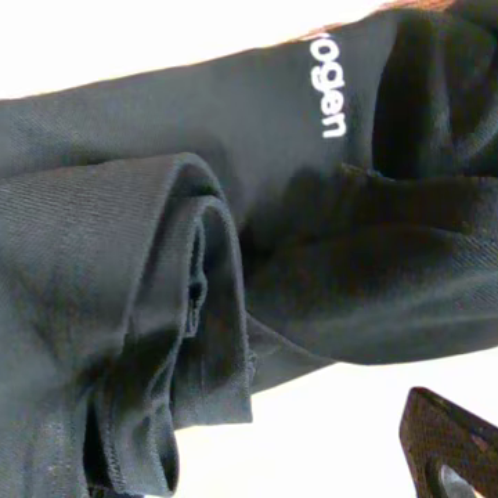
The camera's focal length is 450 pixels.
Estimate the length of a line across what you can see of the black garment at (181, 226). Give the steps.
True span ≈ 12.8 cm
Edges: (147, 73), (226, 421)
Apparent span = sqrt((226 - 147)^2 + (421 - 73)^2) = 357 px
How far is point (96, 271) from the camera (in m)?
0.136
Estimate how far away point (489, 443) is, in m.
0.069
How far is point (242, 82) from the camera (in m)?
0.157
